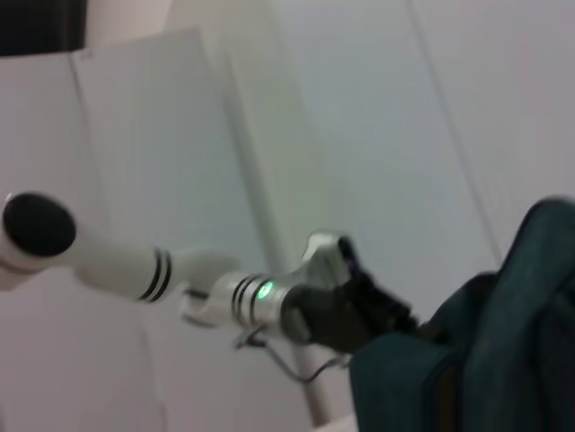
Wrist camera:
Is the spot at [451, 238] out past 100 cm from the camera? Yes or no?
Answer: no
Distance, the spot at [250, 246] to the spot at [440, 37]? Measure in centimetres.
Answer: 79.4 cm
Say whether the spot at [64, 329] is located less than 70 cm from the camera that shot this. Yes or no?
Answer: no
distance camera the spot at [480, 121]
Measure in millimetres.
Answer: 704 mm
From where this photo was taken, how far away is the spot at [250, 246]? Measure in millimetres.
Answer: 1393 mm
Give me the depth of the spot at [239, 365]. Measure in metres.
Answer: 1.390 m
